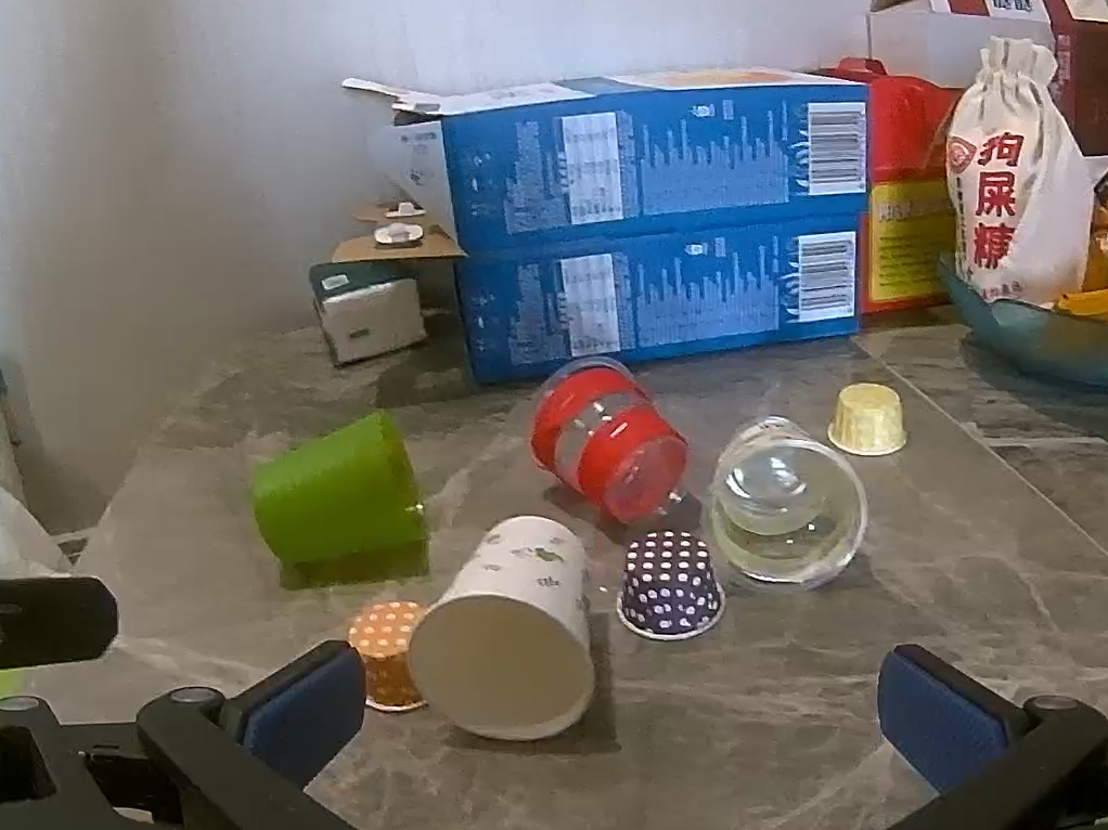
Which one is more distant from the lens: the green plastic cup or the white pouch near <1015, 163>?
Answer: the white pouch
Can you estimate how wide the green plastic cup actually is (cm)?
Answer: 6.6 centimetres
